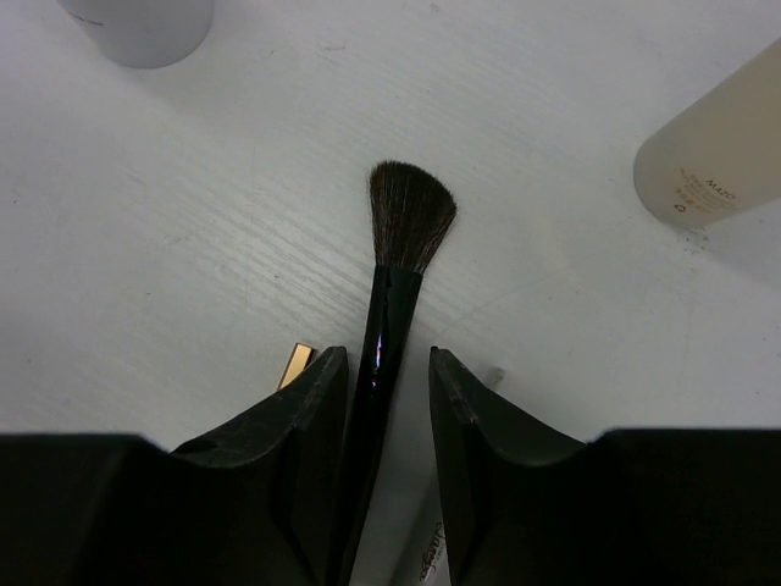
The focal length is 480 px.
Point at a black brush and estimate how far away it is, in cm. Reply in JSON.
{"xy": [413, 208], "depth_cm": 15.5}
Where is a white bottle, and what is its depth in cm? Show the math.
Location: (709, 167)
Opposite edges: (696, 101), (771, 199)
Size in the image = sqrt((771 - 696)**2 + (199 - 101)**2) = 123 px
Real size ~ 3.4 cm
Depth = focal length * real size / size in the image = 480 * 3.4 / 123 = 13.3 cm
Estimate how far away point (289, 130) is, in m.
0.16
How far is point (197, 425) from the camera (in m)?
0.15
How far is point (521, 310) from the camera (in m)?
0.16
